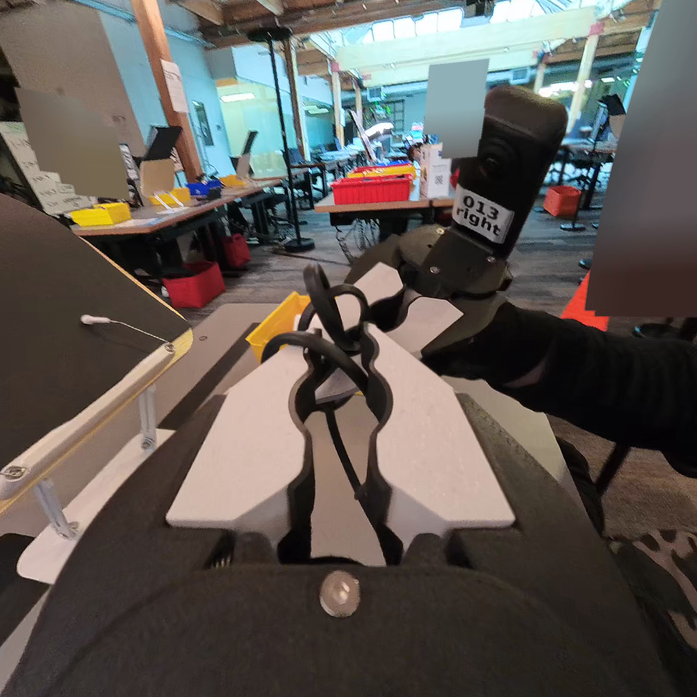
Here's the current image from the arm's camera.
From where this photo was taken, how far away is the surface at (80, 31)?
a. 10847 mm
b. 4963 mm
b
From where this photo was taken, how far away is the surface at (556, 485)?
a. 119 mm
b. 69 mm
b
From where this photo was taken, how far away is the surface at (78, 282)?
a. 403 mm
b. 199 mm
a
From where this photo was taken, how far away is the surface at (24, 270)?
a. 820 mm
b. 373 mm
c. 1803 mm
b
From where this photo was taken, how far away is the surface at (616, 380)?
a. 307 mm
b. 148 mm
a
From where this photo was taken, how far away is the surface at (187, 169)?
a. 2559 mm
b. 4130 mm
b
